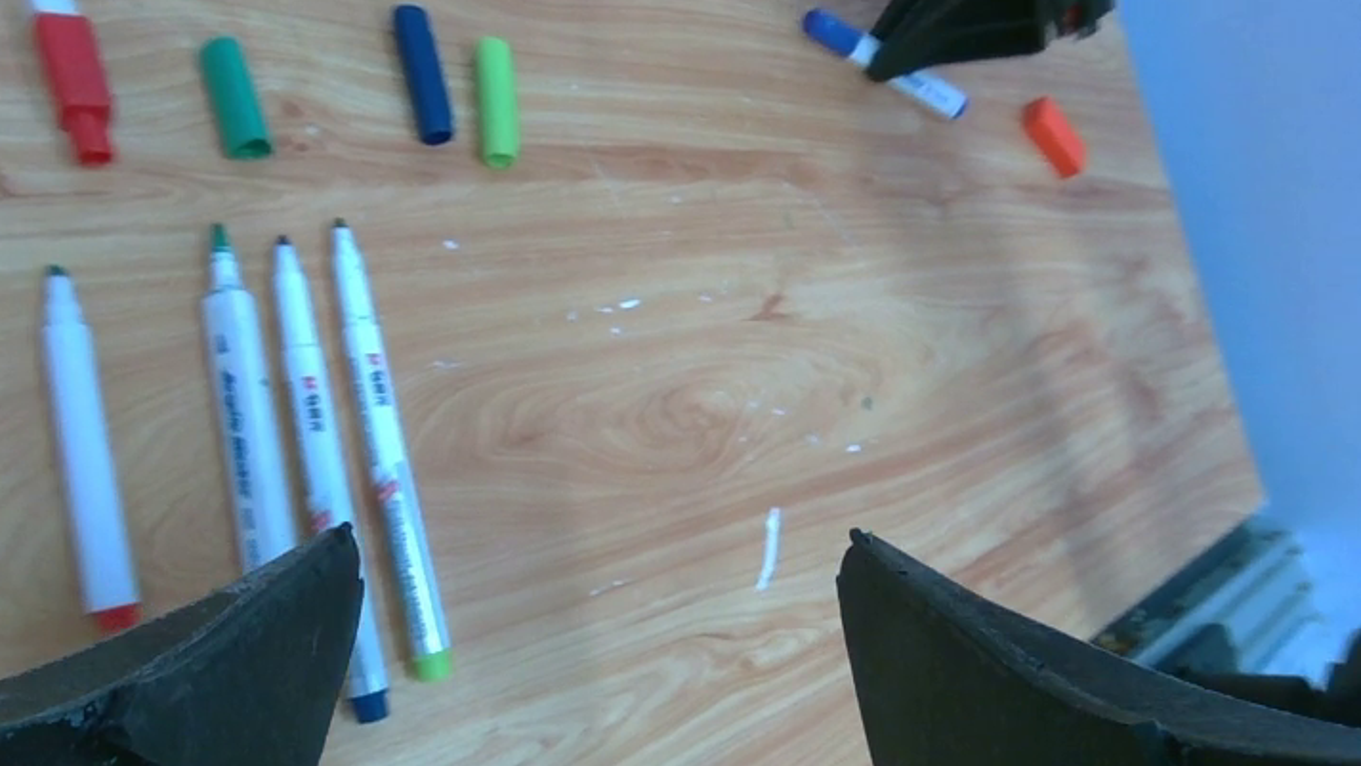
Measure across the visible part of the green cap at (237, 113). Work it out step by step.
Actual span ≈ 3.2 cm
Edges: (215, 40), (251, 158)
Span in pixels = √((251 - 215)² + (158 - 40)²) = 123 px
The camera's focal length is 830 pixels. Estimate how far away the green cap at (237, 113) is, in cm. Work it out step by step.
Depth = focal length · actual span / span in pixels = 830 · 3.2 / 123 = 21.6 cm
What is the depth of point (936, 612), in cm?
10.7
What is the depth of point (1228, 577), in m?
0.582
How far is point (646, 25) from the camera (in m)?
0.332
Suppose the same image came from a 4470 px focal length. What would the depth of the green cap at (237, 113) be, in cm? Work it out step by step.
Depth = focal length · actual span / span in pixels = 4470 · 3.2 / 123 = 116.3 cm
